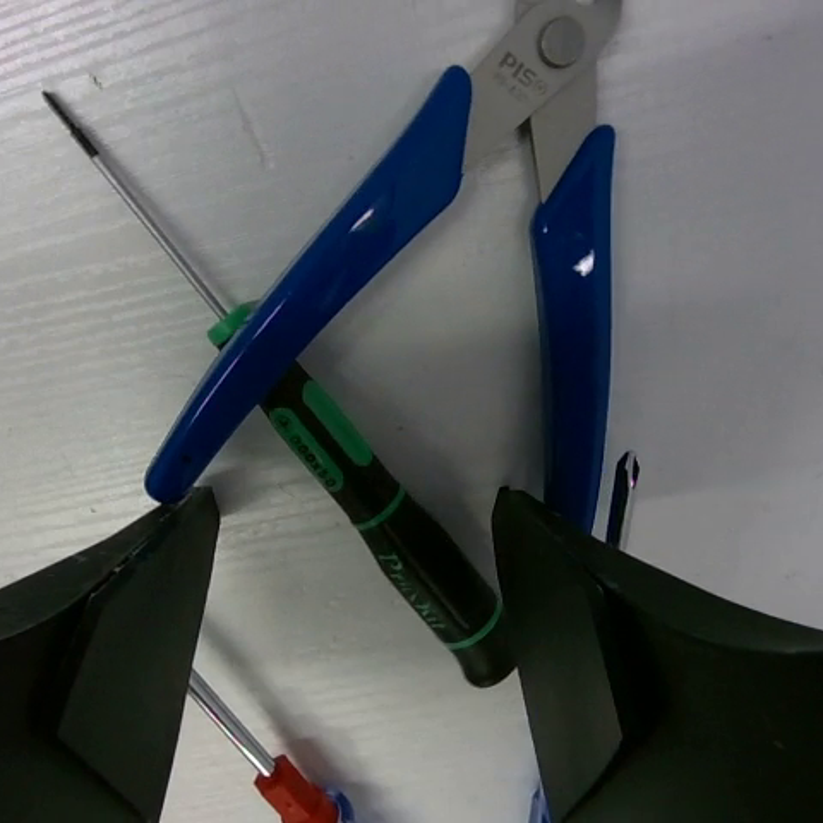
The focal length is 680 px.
Question: Distance of the blue-handled pliers near (323,283) from the gripper fingertips? [centimetres]
Answer: 5.4 cm

